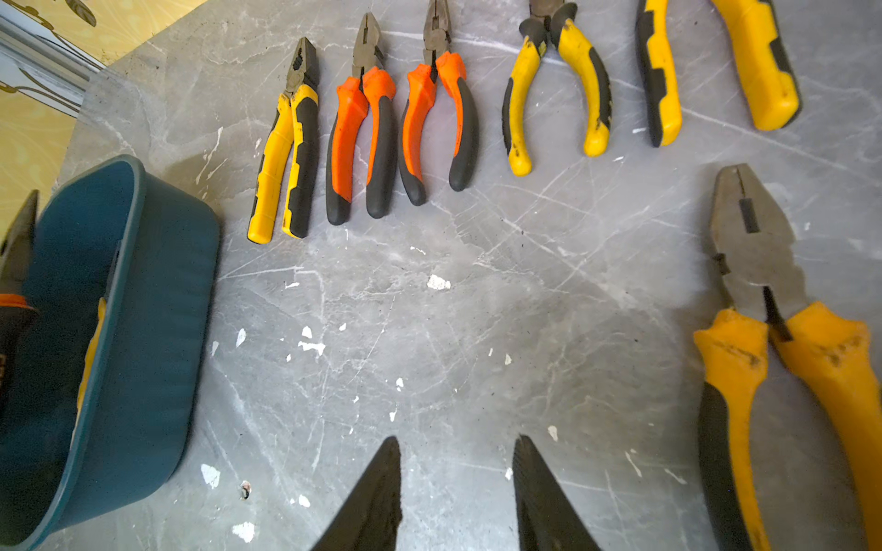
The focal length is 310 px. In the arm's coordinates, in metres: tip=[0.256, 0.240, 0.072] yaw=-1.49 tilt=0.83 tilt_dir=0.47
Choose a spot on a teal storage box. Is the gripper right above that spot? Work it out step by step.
Teal storage box: pixel (121, 418)
Going straight down, the gripper lands at: (503, 424)
Offset right in the image ≈ -0.224 m
Offset up in the image ≈ -0.003 m
Image right, in the arm's axes = (cos(yaw), sin(yaw)) = (cos(-1.49), sin(-1.49)) = (0.081, -0.997)
Image up, in the arm's axes = (-sin(yaw), cos(yaw)) = (0.997, 0.081)
Move = offset right · image right + offset up · image up = -0.224 · (0.081, -0.997) + (-0.003) · (0.997, 0.081) = (-0.021, 0.223) m
New position = tip + move = (0.256, 0.240) + (-0.021, 0.223) = (0.235, 0.463) m
Distance to move = √((-0.021)² + 0.223²) = 0.224 m
Lined up (within 0.02 m)? 0.224 ≥ 0.02, so no
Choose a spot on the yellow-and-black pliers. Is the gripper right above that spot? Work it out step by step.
Yellow-and-black pliers: pixel (295, 127)
Going straight down, the gripper lands at: (503, 424)
Offset right in the image ≈ -0.155 m
Offset up in the image ≈ 0.199 m
Image right, in the arm's axes = (cos(yaw), sin(yaw)) = (cos(-1.49), sin(-1.49)) = (0.081, -0.997)
Image up, in the arm's axes = (-sin(yaw), cos(yaw)) = (0.997, 0.081)
Move = offset right · image right + offset up · image up = -0.155 · (0.081, -0.997) + 0.199 · (0.997, 0.081) = (0.186, 0.171) m
New position = tip + move = (0.256, 0.240) + (0.186, 0.171) = (0.442, 0.411) m
Distance to move = √(0.186² + 0.171²) = 0.253 m
Lined up (within 0.02 m)? 0.253 ≥ 0.02, so no
